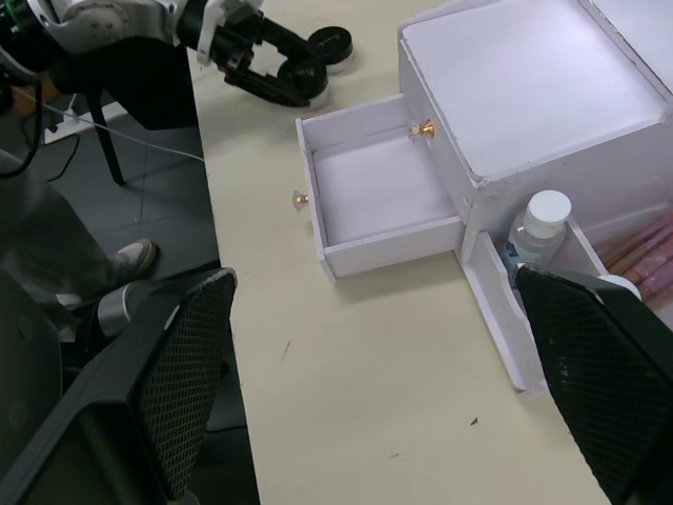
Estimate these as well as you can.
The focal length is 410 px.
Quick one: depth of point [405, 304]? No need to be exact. About 34 cm.
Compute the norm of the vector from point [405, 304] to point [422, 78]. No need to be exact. Approximately 17 cm.
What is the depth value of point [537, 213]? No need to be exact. Around 24 cm.
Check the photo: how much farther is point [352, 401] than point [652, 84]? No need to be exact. Roughly 7 cm farther from the camera.
